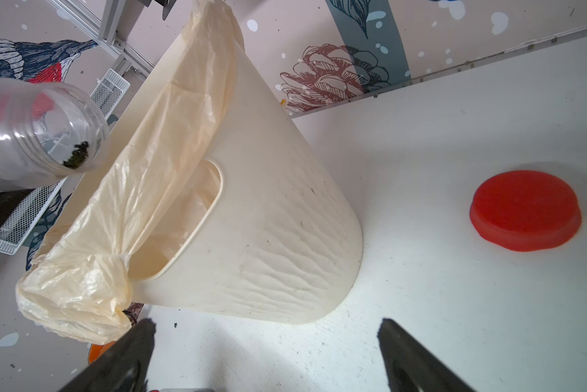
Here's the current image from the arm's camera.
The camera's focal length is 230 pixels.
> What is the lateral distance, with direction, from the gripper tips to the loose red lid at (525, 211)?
Right 23.6 cm.
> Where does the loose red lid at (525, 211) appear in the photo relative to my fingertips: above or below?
Above.
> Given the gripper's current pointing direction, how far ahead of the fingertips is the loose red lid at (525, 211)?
12.0 cm.
